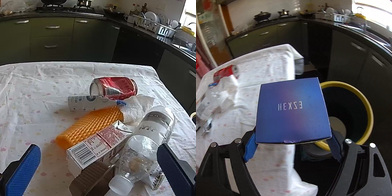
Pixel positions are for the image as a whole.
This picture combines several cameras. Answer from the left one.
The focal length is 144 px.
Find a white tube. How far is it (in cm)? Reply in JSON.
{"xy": [88, 103], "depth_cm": 30.1}
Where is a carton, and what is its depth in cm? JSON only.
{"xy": [98, 148], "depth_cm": 20.2}
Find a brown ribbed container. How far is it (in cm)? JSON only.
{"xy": [92, 185], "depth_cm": 14.6}
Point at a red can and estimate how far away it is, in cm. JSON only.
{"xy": [114, 86], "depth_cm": 33.1}
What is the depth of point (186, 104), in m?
0.871
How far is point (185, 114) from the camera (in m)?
0.405
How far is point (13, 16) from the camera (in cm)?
100.2
